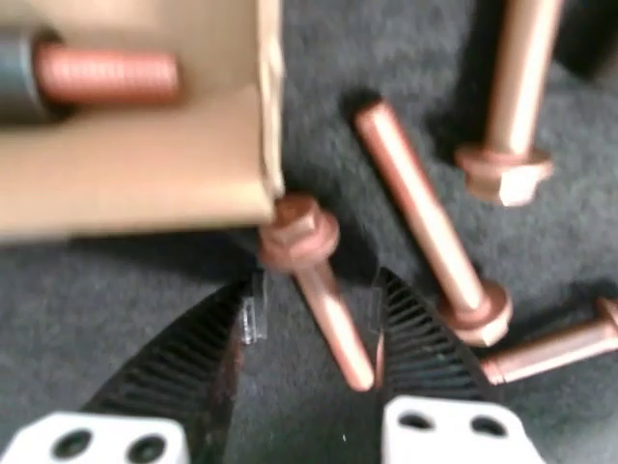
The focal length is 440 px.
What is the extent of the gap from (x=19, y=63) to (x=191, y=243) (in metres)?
0.06

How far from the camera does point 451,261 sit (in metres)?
0.11

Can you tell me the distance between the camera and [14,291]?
0.416ft

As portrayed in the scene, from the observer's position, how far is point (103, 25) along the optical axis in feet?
0.30

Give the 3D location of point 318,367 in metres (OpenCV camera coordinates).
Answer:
(0.007, 0.048, 0.148)

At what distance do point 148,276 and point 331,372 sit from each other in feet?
0.23

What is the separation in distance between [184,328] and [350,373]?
0.06 metres

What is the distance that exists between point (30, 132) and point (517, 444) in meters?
0.11

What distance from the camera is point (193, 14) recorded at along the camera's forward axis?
0.292 ft

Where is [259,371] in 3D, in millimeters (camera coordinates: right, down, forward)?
(-13, 49, 149)

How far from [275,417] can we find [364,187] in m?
0.10

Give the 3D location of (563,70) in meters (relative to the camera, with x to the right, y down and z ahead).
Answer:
(0.058, -0.034, 0.096)

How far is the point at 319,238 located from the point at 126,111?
0.168ft

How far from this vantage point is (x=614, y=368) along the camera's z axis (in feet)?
0.48

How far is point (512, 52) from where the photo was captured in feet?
0.29

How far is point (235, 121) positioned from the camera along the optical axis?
9.1 centimetres

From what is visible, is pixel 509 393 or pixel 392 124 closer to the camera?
pixel 392 124

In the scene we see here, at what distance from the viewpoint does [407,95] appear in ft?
0.33

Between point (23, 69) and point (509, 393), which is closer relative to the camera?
point (23, 69)

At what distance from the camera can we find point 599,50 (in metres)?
0.09
